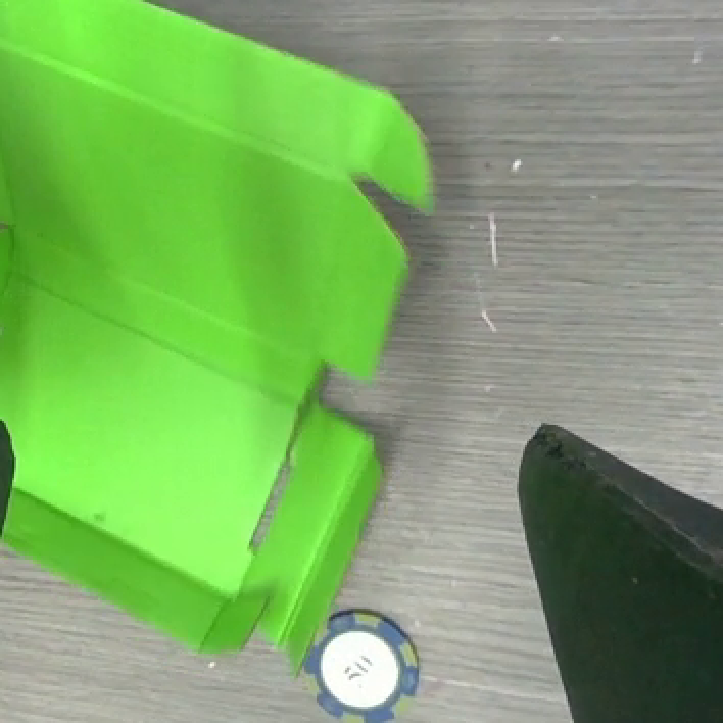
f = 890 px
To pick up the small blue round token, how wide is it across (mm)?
36 mm

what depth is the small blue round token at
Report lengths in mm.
303 mm

